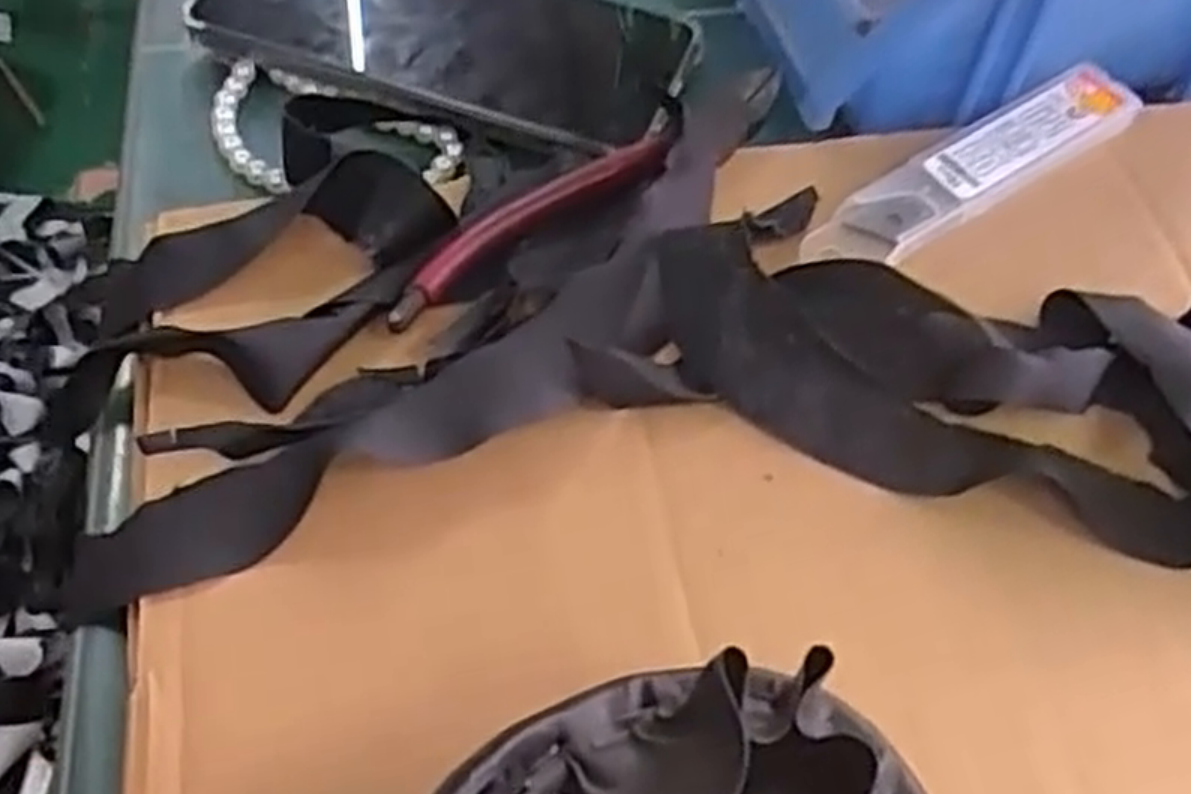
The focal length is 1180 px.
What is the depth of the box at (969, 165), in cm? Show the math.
Edge pixels: (806, 259), (1116, 81)
Physical size ≈ 10.9 cm
Apparent size = sqrt((1116 - 806)^2 + (259 - 81)^2) = 357 px
Depth = focal length * physical size / apparent size = 1180 * 10.9 / 357 = 36.0 cm
